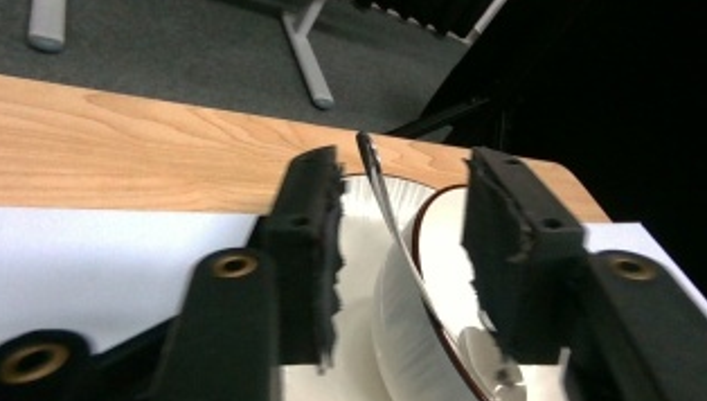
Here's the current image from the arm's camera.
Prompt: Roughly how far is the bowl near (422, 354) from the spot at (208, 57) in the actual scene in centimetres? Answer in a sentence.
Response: The Euclidean distance from the bowl near (422, 354) to the spot at (208, 57) measures 141.6 cm.

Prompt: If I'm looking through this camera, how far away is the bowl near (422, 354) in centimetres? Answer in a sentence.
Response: The bowl near (422, 354) lies at roughly 14.5 cm from the camera.

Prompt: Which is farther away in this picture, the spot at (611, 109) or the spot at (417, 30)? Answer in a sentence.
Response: When the spot at (611, 109) and the spot at (417, 30) are compared by camera distance, the farther is the spot at (417, 30).

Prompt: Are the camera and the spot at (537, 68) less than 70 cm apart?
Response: No

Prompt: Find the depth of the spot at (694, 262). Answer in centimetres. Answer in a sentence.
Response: The image puts the spot at (694, 262) at a depth of 103.7 cm.

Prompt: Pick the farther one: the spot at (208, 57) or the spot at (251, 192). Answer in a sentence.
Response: Of the pair the spot at (208, 57) and the spot at (251, 192), the one farther out is the spot at (208, 57).

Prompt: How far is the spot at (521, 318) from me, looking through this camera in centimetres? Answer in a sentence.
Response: The distance from the camera to the spot at (521, 318) comes out to 8.2 cm.

